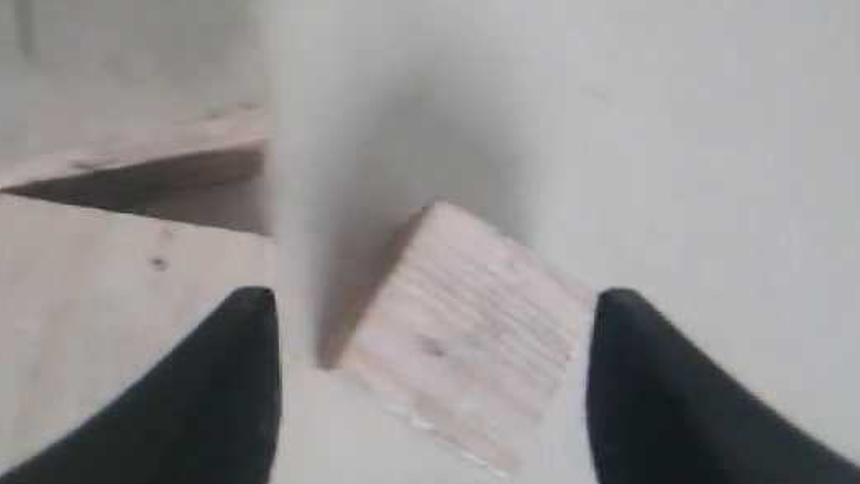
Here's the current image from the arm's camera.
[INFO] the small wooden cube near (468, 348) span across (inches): 1.9
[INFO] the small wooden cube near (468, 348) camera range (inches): 7.6
